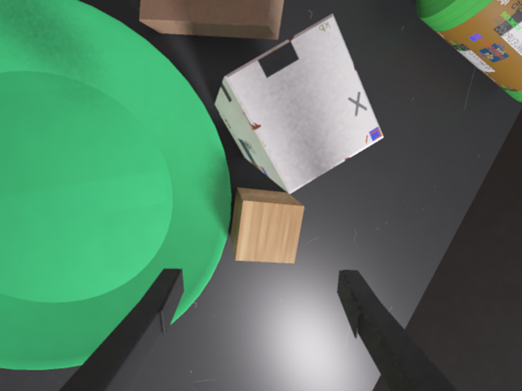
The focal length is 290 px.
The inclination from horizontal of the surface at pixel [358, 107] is 0°.
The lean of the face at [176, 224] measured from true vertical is 67°.
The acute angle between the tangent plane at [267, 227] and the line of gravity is 90°.
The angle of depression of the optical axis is 73°.
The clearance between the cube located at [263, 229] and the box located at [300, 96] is 22 mm.
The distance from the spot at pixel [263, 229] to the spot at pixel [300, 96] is 104 mm.
